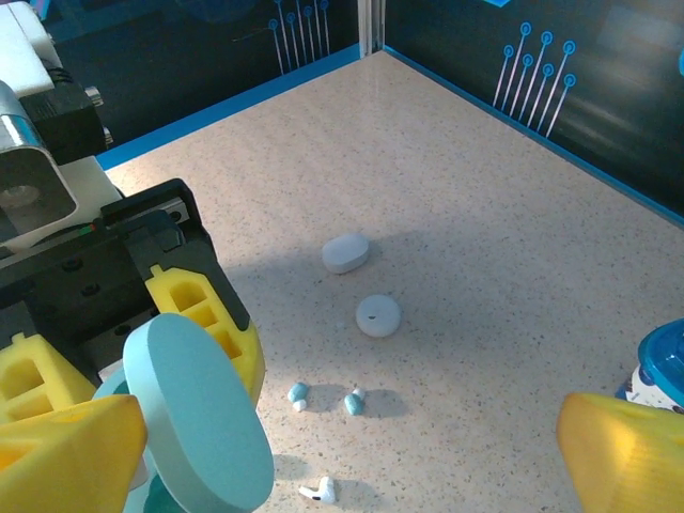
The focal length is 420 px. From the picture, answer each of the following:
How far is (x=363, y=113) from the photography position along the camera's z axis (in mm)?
710

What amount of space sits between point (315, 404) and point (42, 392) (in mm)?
322

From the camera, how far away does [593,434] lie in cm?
8.1

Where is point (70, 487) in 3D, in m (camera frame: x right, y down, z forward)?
(-0.046, 0.039, 0.070)

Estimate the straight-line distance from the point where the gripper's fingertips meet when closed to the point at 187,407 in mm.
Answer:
42

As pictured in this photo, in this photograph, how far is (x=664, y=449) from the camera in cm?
6.5

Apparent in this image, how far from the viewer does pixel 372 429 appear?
1.322ft

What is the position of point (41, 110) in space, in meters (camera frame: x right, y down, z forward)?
(-0.080, -0.040, 0.110)

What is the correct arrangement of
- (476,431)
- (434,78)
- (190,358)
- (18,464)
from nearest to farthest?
(18,464) → (190,358) → (476,431) → (434,78)

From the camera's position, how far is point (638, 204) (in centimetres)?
54.8

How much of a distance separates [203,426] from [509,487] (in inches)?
13.91

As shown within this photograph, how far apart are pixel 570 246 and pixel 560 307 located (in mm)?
93

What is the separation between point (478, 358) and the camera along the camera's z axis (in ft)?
1.437

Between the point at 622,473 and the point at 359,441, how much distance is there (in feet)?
1.156

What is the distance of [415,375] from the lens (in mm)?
432

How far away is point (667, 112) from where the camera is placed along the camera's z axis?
0.505 meters

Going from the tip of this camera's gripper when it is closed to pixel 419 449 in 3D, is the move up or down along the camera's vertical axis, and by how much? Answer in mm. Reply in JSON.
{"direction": "down", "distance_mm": 142}

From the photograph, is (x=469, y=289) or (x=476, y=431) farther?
(x=469, y=289)

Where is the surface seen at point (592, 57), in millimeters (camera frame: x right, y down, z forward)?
(327, -268, 544)

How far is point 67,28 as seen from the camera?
58.1 cm

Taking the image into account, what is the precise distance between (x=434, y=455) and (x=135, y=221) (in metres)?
0.342

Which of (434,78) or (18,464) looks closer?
(18,464)

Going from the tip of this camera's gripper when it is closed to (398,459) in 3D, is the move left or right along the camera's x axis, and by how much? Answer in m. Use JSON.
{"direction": "right", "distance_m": 0.049}

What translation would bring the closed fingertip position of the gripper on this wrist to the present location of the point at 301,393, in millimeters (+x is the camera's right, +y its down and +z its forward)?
(-43, 99, 326)

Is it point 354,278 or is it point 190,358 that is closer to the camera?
point 190,358

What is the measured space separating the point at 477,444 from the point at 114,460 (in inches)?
14.72

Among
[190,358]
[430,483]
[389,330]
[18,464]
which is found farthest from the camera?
[389,330]
